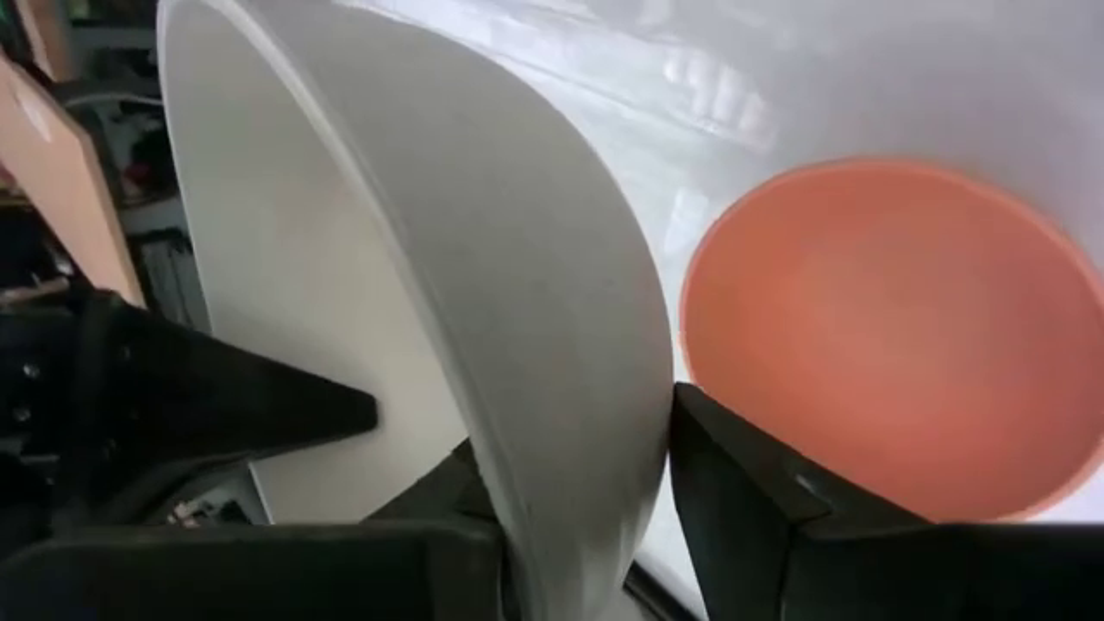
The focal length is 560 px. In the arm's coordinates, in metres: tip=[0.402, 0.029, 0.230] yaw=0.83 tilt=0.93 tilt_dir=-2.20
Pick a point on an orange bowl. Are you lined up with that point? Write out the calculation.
Orange bowl: pixel (894, 318)
Going straight down, the gripper lands at: (1003, 226)
Error right in the picture ≈ -0.031 m
Error up in the picture ≈ -0.052 m
Picture right, in the arm's axes = (cos(yaw), sin(yaw)) = (cos(0.83), sin(0.83)) = (0.675, 0.738)
Picture up, in the arm's axes = (-sin(yaw), cos(yaw)) = (-0.738, 0.675)
Move = error right × picture right + error up × picture up = -0.031 × (0.675, 0.738) + (-0.052) × (-0.738, 0.675) = (0.017, -0.058) m
Goal = tip + move = (0.402, 0.029) + (0.017, -0.058) = (0.419, -0.029) m
Length of the move = √(0.017² + (-0.058)²) = 0.060 m
Lined up (within 0.02 m)? 0.060 ≥ 0.02, so no
